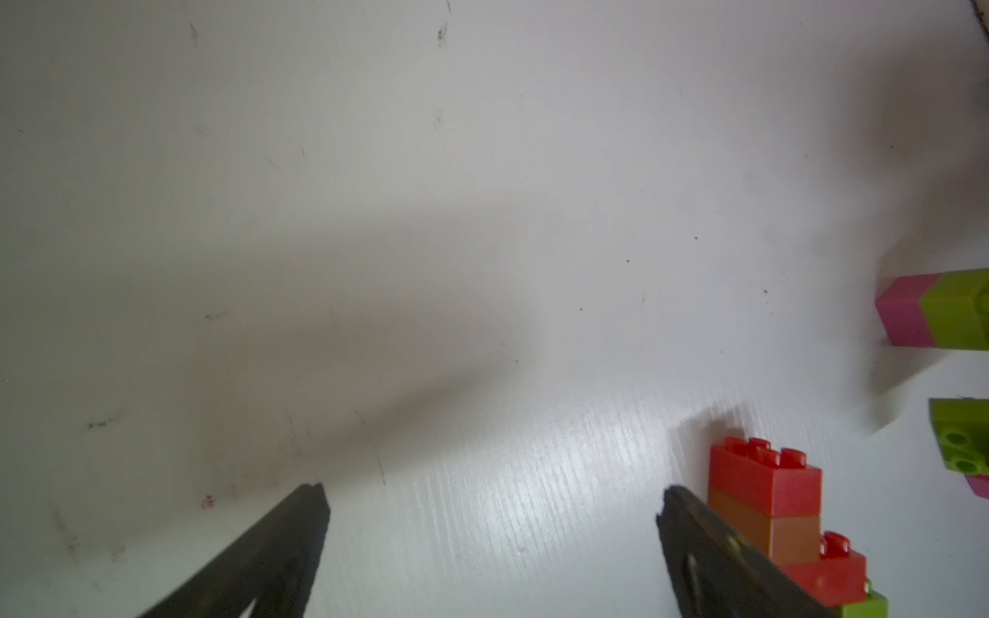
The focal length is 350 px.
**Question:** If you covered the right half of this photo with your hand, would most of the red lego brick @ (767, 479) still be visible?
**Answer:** no

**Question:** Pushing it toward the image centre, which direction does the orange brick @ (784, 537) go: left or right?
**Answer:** left

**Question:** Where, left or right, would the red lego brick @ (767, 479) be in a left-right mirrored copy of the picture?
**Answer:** left

